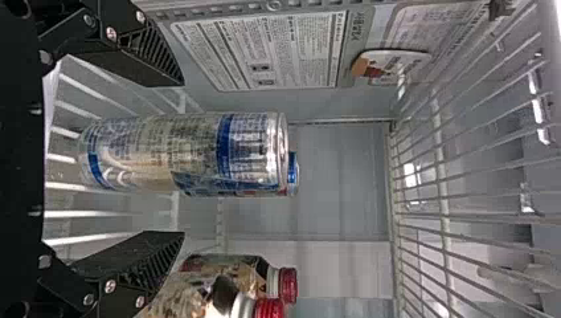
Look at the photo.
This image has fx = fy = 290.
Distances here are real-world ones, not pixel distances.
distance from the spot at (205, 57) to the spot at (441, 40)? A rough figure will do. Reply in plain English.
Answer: Roughly 21 cm.
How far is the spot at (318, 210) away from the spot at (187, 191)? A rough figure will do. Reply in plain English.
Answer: The distance is about 32 cm.
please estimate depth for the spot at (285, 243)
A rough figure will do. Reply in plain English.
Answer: Estimated at 46 cm.
